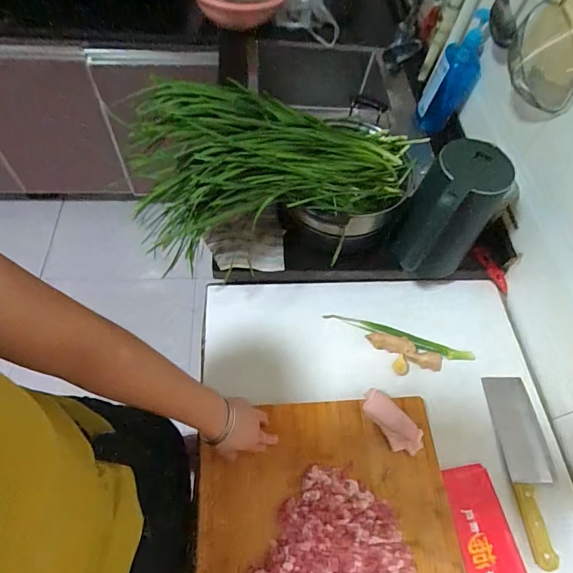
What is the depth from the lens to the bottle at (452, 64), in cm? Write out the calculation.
Edge pixels: (488, 8), (426, 135)
Real size across the view ≈ 32.1 cm
Size in the image = √((488 − 426)² + (135 − 8)²) = 141 px
Focal length ≈ 410 px
Distance from the camera = focal length × real size ÷ size in the image = 410 × 32.1 ÷ 141 = 93.3 cm
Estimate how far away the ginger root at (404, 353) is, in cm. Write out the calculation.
Edge pixels: (366, 334), (439, 370)
Real size across the view ≈ 14.9 cm
Size in the image = √((439 − 366)² + (370 − 334)²) = 81 px
Distance from the camera = focal length × real size ÷ size in the image = 410 × 14.9 ÷ 81 = 75.4 cm
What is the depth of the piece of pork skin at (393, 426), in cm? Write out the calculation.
Edge pixels: (364, 394), (418, 451)
Real size across the view ≈ 12.5 cm
Size in the image = √((418 − 364)² + (451 − 394)²) = 79 px
Distance from the camera = focal length × real size ÷ size in the image = 410 × 12.5 ÷ 79 = 64.9 cm
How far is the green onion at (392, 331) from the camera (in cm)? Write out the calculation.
Edge pixels: (323, 315), (472, 360)
Real size across the view ≈ 29.2 cm
Size in the image = √((472 − 323)² + (360 − 315)²) = 156 px
Distance from the camera = focal length × real size ÷ size in the image = 410 × 29.2 ÷ 156 = 76.7 cm
